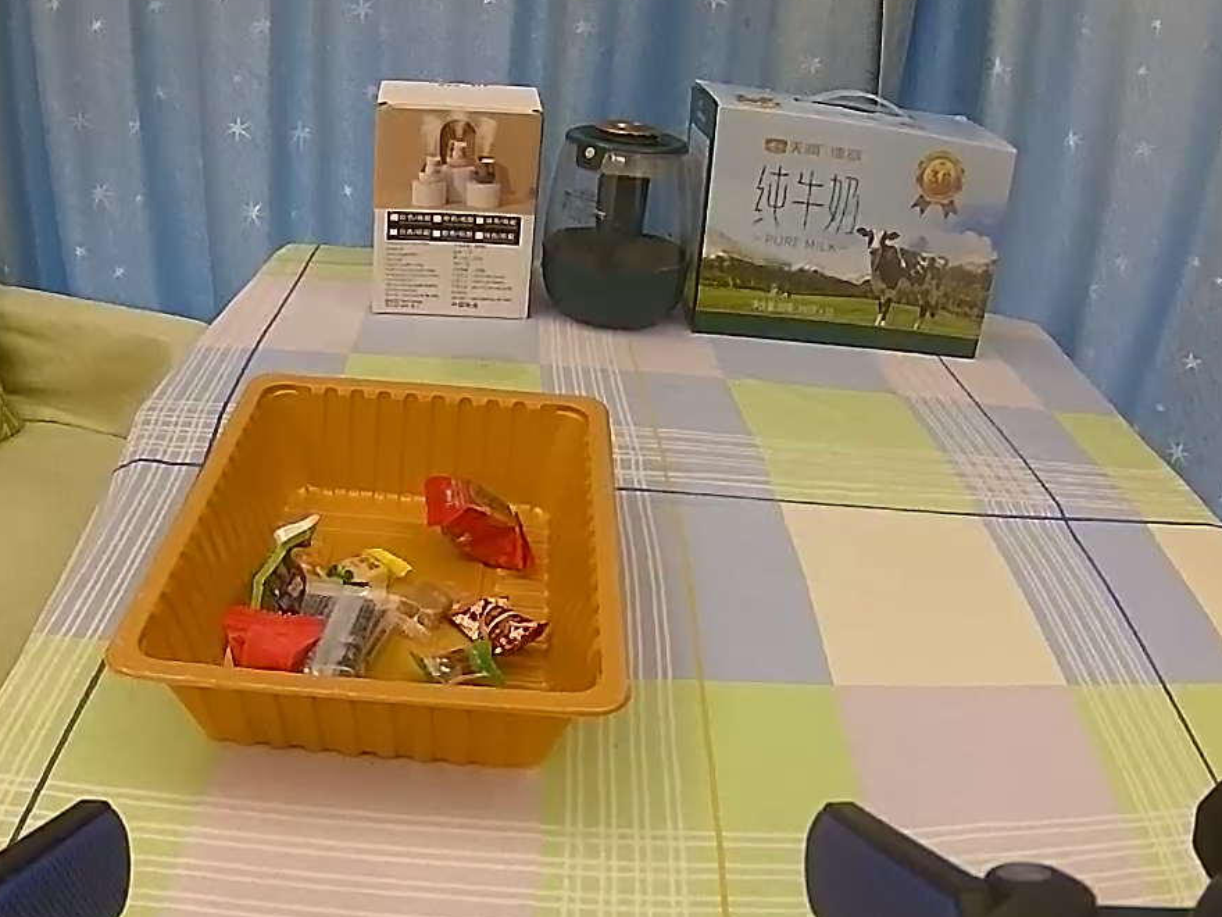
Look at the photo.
> Is the orange plastic tray at pixel 358,431 found to the left or right of the milk carton box at pixel 851,216 in this wrist-cam image?
left
> The red packet is the target. Which way does the milk carton box at pixel 851,216 have to move in the image to reach it, right or left?
left
> For a robot that picked up the milk carton box at pixel 851,216, which way would it carry it to reach the white box at pixel 458,202, left or right in the frame?
left
